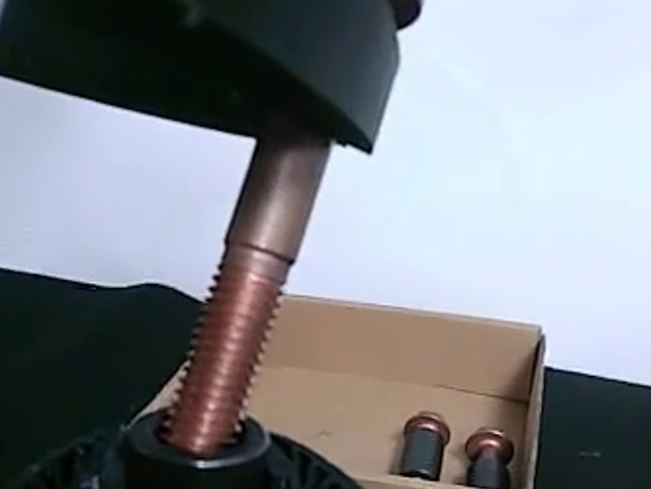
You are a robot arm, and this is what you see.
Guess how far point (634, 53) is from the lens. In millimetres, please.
436 mm, roughly.
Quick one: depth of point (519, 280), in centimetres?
Roughly 48.0 cm.
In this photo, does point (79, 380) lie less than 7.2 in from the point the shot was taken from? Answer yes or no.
No
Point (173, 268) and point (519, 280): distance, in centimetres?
Just about 20.0 cm.
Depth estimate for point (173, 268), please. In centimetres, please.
It's 53.5 cm away.
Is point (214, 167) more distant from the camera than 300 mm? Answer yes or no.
Yes
